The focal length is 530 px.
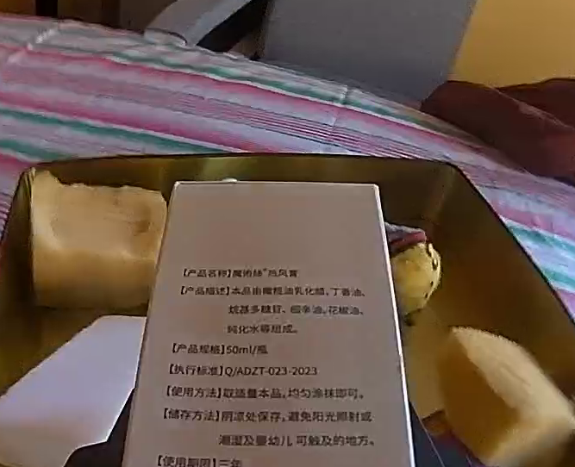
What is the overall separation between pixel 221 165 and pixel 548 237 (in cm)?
27.1

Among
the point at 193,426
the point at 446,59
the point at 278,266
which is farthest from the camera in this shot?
the point at 446,59

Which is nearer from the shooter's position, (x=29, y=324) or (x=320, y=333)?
(x=320, y=333)

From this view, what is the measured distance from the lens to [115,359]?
0.638 ft

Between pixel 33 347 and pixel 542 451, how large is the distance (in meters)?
0.244

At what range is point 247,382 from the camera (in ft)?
0.300

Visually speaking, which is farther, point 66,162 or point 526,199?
point 526,199

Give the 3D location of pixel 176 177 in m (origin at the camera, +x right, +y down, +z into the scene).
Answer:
(-0.063, -0.032, 0.297)

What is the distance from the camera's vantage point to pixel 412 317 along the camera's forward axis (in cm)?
29.9

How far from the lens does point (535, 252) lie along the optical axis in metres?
0.374

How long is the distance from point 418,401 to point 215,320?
0.620 feet

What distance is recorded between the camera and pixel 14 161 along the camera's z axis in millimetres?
342

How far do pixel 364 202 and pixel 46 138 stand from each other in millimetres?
326

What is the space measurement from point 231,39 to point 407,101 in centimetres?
39.4

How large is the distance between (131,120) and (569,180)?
15.81 inches

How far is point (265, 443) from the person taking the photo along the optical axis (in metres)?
0.084

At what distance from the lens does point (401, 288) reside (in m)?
0.264

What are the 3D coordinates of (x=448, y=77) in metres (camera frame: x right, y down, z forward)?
(0.310, -0.302, 0.958)

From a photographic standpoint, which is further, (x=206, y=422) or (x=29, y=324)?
(x=29, y=324)

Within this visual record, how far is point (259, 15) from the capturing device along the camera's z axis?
1045 mm

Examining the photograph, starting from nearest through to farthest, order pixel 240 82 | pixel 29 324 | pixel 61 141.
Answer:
pixel 29 324 < pixel 61 141 < pixel 240 82

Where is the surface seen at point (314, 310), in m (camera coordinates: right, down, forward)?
(0.005, 0.015, 0.102)

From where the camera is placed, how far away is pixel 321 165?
0.321 metres
